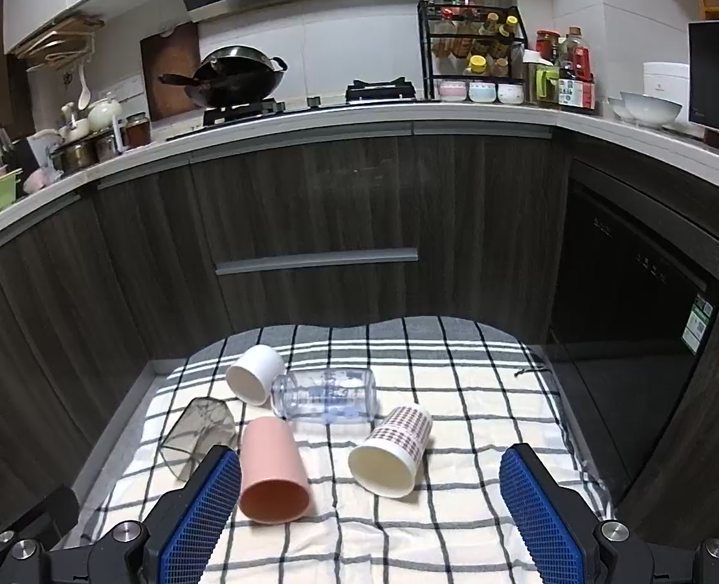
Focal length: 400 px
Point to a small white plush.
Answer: Not in view.
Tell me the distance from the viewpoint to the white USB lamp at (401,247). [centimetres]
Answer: Not visible.
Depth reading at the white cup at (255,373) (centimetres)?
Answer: About 49.7 centimeters.
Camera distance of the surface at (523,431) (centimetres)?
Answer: About 43.4 centimeters.
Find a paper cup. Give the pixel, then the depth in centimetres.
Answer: (390,460), 35.9 centimeters
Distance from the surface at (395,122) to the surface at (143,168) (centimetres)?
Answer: About 70.5 centimeters.
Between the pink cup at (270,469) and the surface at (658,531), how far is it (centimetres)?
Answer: About 67.2 centimeters.
